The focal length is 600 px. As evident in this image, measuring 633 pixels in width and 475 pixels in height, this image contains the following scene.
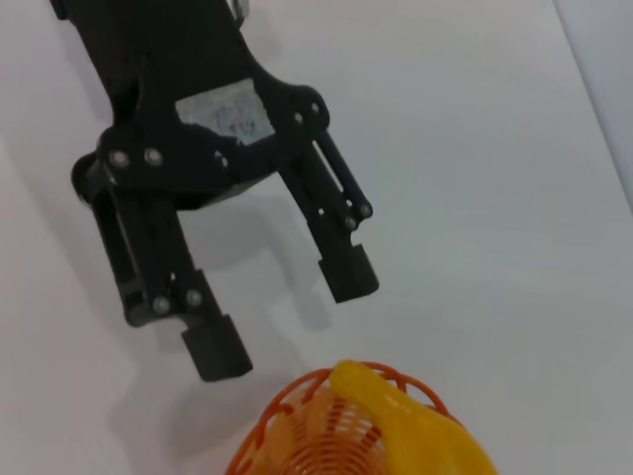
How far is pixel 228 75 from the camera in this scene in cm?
17.9

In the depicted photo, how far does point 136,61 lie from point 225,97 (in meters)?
0.026

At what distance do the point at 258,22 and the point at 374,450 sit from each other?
0.890ft

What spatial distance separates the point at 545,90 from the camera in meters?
0.491

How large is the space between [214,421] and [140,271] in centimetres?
12.6

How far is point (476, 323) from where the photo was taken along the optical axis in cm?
34.5

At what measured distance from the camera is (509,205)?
1.332 feet

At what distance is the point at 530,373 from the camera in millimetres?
344

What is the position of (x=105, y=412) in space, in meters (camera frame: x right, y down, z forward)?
(-0.087, 0.070, 0.244)

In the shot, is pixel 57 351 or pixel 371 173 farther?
pixel 371 173

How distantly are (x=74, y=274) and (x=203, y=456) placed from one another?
96 mm

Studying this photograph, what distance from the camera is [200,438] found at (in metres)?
0.254

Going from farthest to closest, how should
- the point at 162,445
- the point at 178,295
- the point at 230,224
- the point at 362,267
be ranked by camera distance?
the point at 230,224
the point at 162,445
the point at 362,267
the point at 178,295

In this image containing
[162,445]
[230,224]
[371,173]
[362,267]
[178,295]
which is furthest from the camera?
[371,173]

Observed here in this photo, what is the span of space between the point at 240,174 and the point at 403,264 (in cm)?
18.7

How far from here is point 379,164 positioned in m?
0.374

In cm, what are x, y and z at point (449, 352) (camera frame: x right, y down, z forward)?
(7.0, 6.2, 32.8)

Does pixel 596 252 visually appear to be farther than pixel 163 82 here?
Yes

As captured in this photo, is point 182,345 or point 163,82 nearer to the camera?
point 163,82

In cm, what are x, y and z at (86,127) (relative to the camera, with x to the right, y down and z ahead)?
(-11.7, -5.6, 30.2)

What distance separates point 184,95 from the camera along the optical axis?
0.169 metres

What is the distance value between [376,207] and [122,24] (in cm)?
21.2

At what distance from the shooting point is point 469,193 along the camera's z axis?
39.5 centimetres
